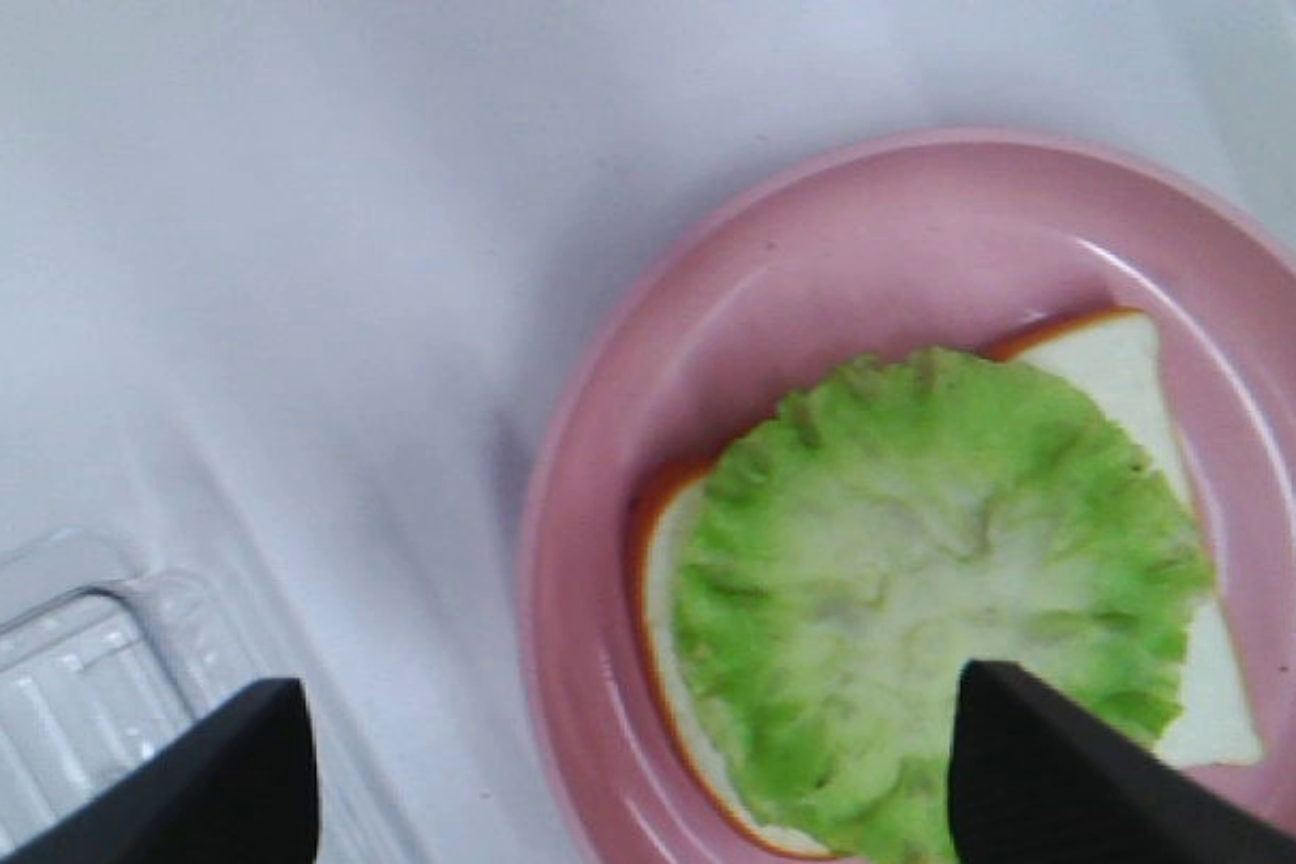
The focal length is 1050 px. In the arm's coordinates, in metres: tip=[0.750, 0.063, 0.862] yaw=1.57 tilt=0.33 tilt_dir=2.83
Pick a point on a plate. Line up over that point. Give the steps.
Plate: pixel (965, 236)
Going straight down, the gripper lands at: (561, 583)
Offset right in the image: about 0.093 m
Offset up in the image: about 0.081 m
Image right, in the arm's axes = (cos(yaw), sin(yaw)) = (cos(1.57), sin(1.57)) = (0.001, 1.000)
Image up, in the arm's axes = (-sin(yaw), cos(yaw)) = (-1.000, 0.001)
Move = offset right * image right + offset up * image up = 0.093 * (0.001, 1.000) + 0.081 * (-1.000, 0.001) = (-0.081, 0.093) m
New position = tip + move = (0.750, 0.063) + (-0.081, 0.093) = (0.669, 0.156) m
Length of the move = sqrt((-0.081)^2 + 0.093^2) = 0.123 m
Lined up before the move (within 0.02 m)? 0.123 >= 0.02, so no
